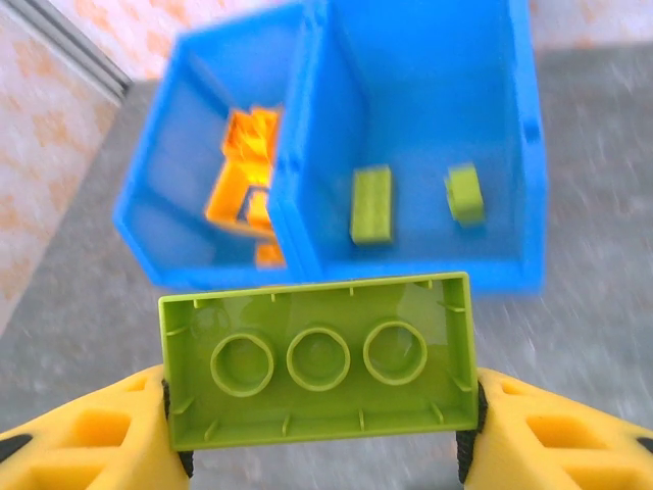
whats closer to the camera the blue bin seen at (525, 153) or the lime green brick seen at (318, 360)
lime green brick
whats closer to the camera the spot at (613, 79) or the spot at (61, 364)
spot at (613, 79)
whats closer to the camera the spot at (41, 130) or the spot at (309, 138)
spot at (309, 138)
whats closer to the camera the spot at (319, 241) or the spot at (11, 329)
spot at (319, 241)
How far does the spot at (573, 121) lie from the point of view of this shot? Use mm.
322
What is the distance between the lime green brick seen at (318, 360) and the blue bin seen at (525, 153), measured point to point? Use mm.
177
Can you estimate how far the spot at (11, 329) is from the spot at (613, 79)? Use mm.
686
